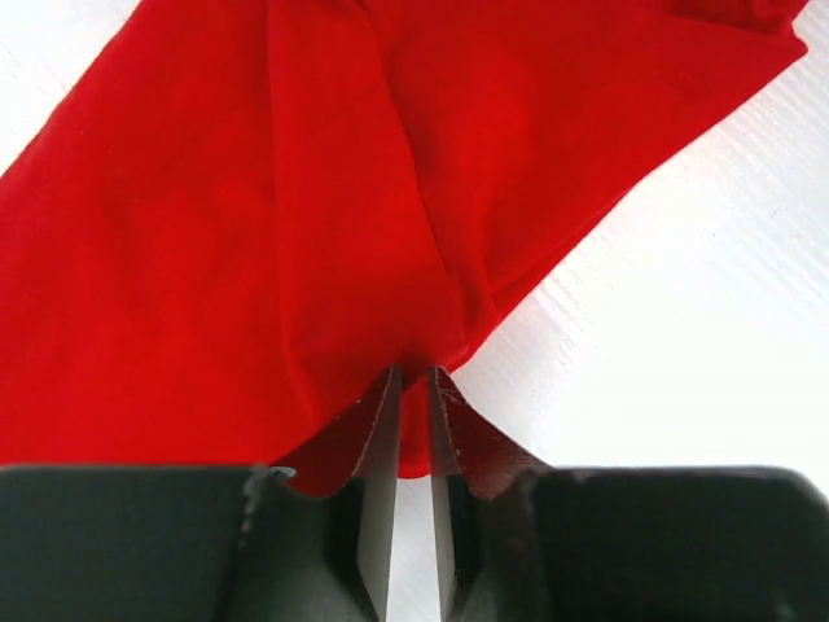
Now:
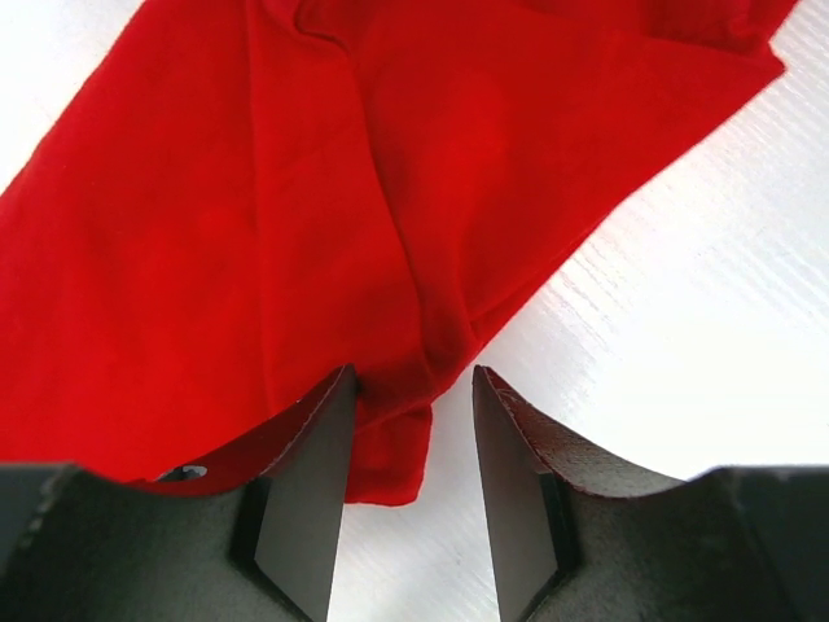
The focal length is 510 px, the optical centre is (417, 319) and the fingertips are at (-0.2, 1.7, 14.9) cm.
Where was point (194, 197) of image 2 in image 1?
[213, 165]
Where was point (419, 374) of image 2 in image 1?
[444, 347]
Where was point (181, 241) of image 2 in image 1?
[198, 211]
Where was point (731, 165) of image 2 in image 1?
[747, 147]
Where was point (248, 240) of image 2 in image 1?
[265, 210]
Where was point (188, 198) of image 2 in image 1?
[206, 167]
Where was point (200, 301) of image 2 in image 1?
[215, 273]
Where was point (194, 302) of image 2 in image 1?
[209, 274]
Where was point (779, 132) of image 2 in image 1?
[794, 116]
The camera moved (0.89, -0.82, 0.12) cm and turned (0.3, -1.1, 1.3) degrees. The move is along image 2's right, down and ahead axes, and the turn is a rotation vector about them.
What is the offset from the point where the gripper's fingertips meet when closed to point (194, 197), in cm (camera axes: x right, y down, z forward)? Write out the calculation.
In image 1: (213, 165)
Lens distortion: small
Without the rotation = (213, 165) rotated by (-0.3, 1.1, -1.3) degrees = (221, 174)
Shift in x = 221 - 194 = 27 px
Pixels from centre = 221 - 417 = -196 px
Depth = (focal length × move right - pixels from centre × move ahead) / shift = (510 × 0.89 - (-196) × 0.12) / 27 = (453.9 - (-23.52)) / 27 = 477.42 / 27 = 17.7 cm
Right of the camera = (x - centre x) × depth / focal length = (194 - 417) × 17.7 / 510 = -7.7 cm
Down from the camera = (y - centre y) × depth / focal length = (197 - 319) × 17.7 / 510 = -4.2 cm
Offset = (right, down, depth) - fingertips = (-7.7, -4.2, 17.7) - (-0.2, 1.7, 14.9) = (-7.5, -5.9, 2.8) cm
Would the fingertips close on that exact spot? no
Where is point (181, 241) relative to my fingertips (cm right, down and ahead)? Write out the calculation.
In image 1: (198, 211)
Lens distortion: small
Without the rotation = (198, 211) rotated by (-0.3, 1.1, -1.3) degrees = (207, 219)
Shift in x = 207 - 181 = 26 px
Pixels from centre = 207 - 417 = -210 px
Depth = (focal length × move right - pixels from centre × move ahead) / shift = (510 × 0.89 - (-210) × 0.12) / 26 = (453.9 - (-25.2)) / 26 = 479.1 / 26 = 18.4 cm
Right of the camera = (x - centre x) × depth / focal length = (181 - 417) × 18.4 / 510 = -8.5 cm
Down from the camera = (y - centre y) × depth / focal length = (241 - 319) × 18.4 / 510 = -2.8 cm
Offset = (right, down, depth) - fingertips = (-8.5, -2.8, 18.4) - (-0.2, 1.7, 14.9) = (-8.3, -4.5, 3.5) cm
Would the fingertips close on that exact spot? no
